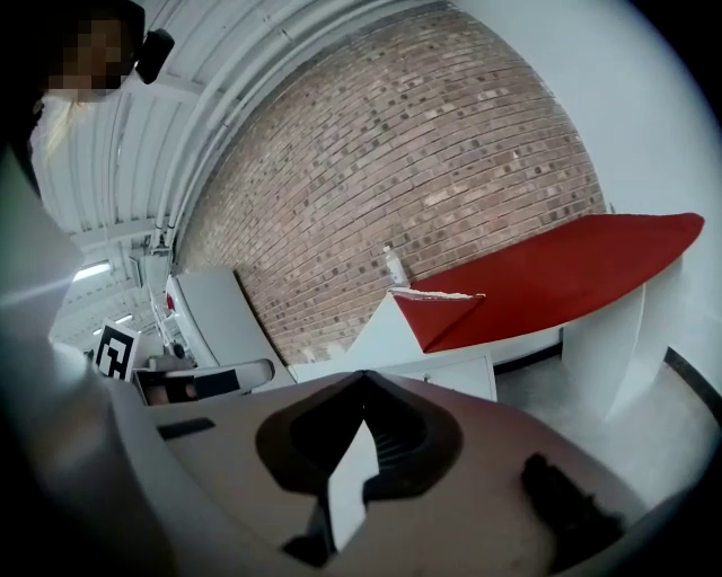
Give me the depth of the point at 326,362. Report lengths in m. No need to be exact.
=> 1.34 m, roughly.
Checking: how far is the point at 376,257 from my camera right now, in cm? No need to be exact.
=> About 93 cm from the camera.
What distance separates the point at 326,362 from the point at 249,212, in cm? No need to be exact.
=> Estimated: 139 cm.
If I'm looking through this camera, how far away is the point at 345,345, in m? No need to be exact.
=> It's about 1.21 m away.
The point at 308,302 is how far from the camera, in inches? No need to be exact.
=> It's 47 in away.
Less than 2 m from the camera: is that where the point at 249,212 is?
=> yep
